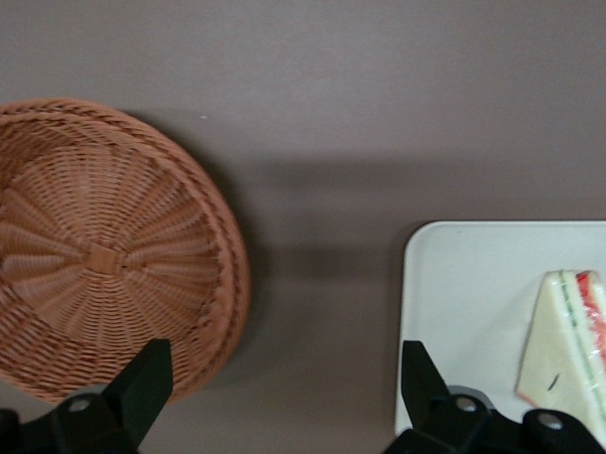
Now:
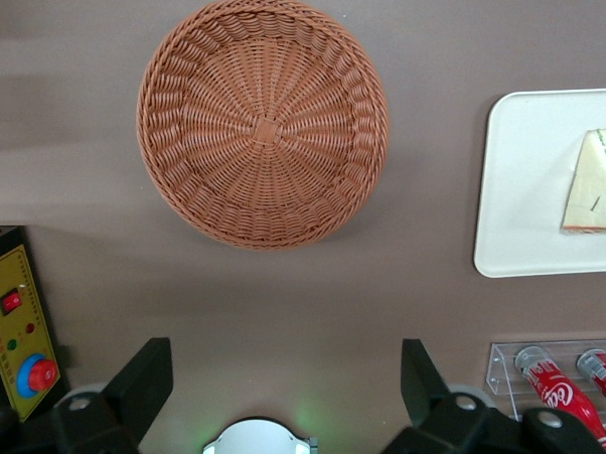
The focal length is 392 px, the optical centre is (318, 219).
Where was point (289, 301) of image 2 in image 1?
out of view
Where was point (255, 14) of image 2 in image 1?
[59, 121]
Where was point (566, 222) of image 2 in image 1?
[521, 389]
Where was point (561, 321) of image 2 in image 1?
out of view
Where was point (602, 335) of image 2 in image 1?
out of view
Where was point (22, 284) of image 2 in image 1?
out of view
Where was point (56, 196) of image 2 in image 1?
out of view
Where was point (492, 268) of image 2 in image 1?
hidden
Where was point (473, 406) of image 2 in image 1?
on the gripper
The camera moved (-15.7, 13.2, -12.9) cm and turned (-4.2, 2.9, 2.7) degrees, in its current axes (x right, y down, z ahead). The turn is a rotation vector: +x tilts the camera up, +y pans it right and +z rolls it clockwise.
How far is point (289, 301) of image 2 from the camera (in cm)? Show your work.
Same point in image 1: out of view, so can't triangulate
Depth by eye ≈ 60.1 cm
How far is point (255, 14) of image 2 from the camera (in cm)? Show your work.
Same point in image 1: (59, 121)
Lens distortion: small
Corrected for the turn = (59, 121) rotated by (4.2, -2.9, -2.7) degrees = (18, 99)
Disparity in x = 18 − 255 = -237 px
Pixels from centre = 18 − 318 = -300 px
Depth = (focal length × move right − pixels from centre × move ahead) ÷ disparity = (392 × (-15.7) − (-300) × (-12.9)) ÷ (-237) = (-6154.4 − 3870) ÷ (-237) = -10024.4 ÷ (-237) = 42.3 cm
